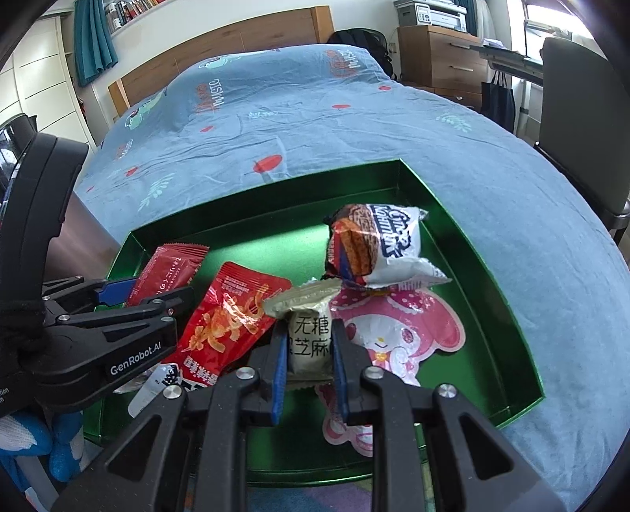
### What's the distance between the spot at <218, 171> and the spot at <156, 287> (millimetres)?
231

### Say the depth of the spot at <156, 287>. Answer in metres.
0.156

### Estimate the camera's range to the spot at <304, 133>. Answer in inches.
14.3

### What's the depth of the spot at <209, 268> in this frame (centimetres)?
19.7

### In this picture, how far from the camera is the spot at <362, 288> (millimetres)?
127

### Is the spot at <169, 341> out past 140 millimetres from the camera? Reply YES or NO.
NO.

